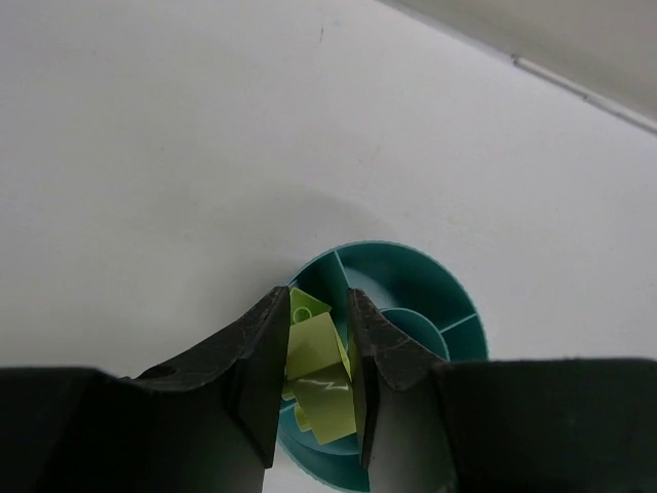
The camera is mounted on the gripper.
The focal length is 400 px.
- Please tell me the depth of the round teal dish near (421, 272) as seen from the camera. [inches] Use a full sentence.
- From the lens, the round teal dish near (421, 272) is about 10.8 in away.
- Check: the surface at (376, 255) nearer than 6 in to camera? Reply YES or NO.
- NO
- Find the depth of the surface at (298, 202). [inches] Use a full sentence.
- The z-distance from the camera to the surface at (298, 202) is 13.6 in.
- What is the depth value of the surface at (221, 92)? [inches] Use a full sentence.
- The camera sees the surface at (221, 92) at a depth of 13.7 in.
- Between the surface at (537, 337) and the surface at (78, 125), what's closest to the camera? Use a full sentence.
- Between the surface at (537, 337) and the surface at (78, 125), the one closer to the camera is the surface at (78, 125).
